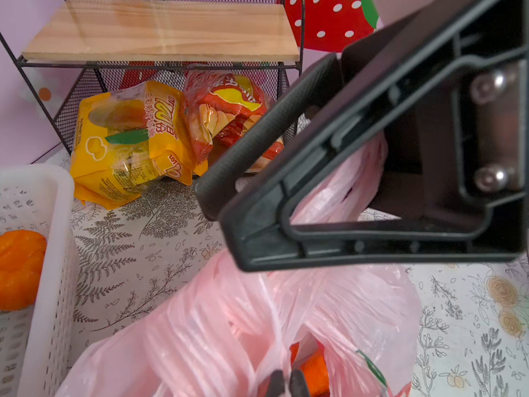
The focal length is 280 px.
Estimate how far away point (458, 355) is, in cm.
30.9
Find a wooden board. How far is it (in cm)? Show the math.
Position in the image: (95, 30)
Opposite edges: (41, 30), (291, 30)
Size in the image = 291 - 41 = 250 px
Real size: about 28.2 cm
Depth = focal length * real size / size in the image = 280 * 28.2 / 250 = 31.6 cm
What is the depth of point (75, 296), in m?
0.306
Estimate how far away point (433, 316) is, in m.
0.333
